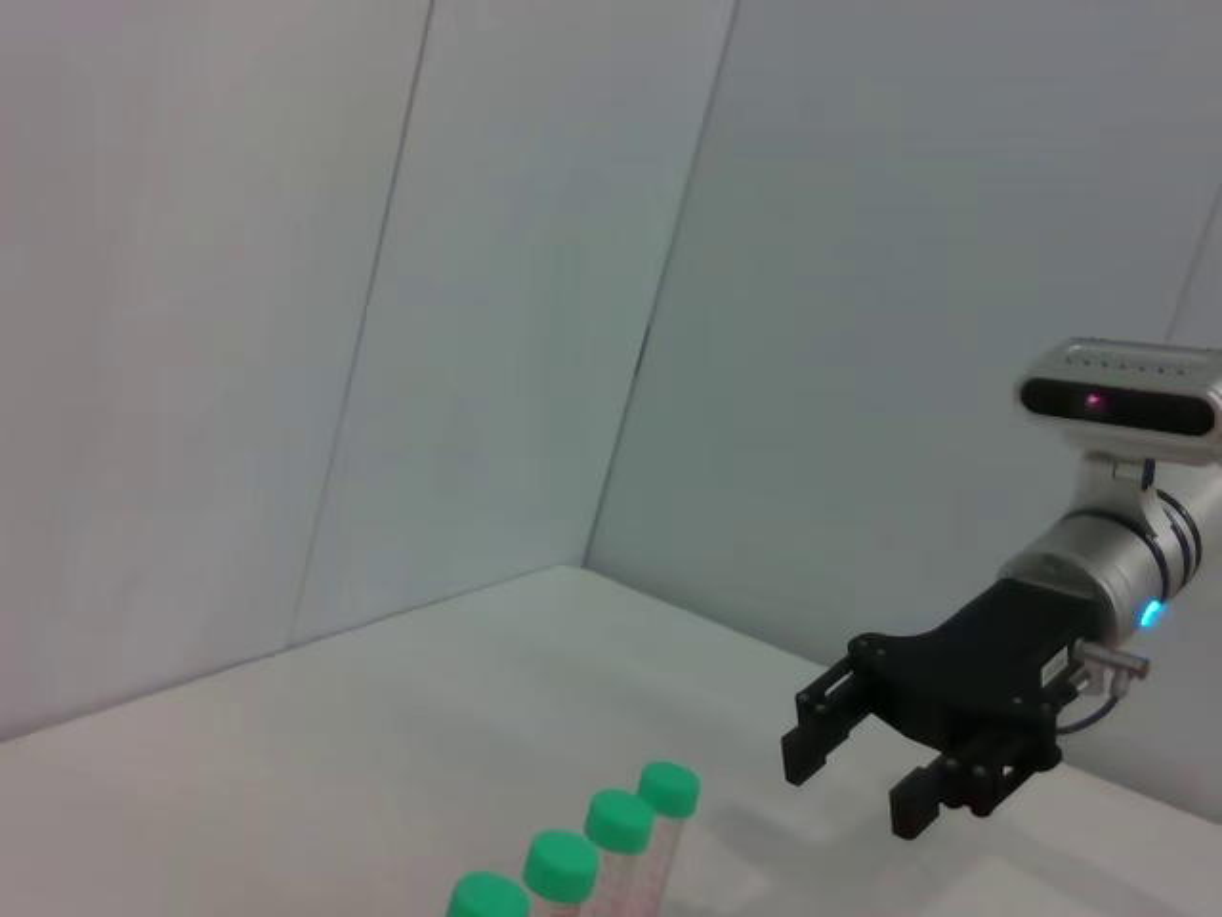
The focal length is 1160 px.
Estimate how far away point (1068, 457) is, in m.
0.868
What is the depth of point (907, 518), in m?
0.916
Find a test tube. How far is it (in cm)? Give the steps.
Pixel: (562, 864)
Endpoints: (524, 874), (596, 874)
Size in pixels = 596 - 524 = 72 px
Physical size ~ 2.0 cm
Depth = focal length * physical size / size in pixels = 1160 * 2.0 / 72 = 32.2 cm
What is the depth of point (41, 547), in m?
0.511
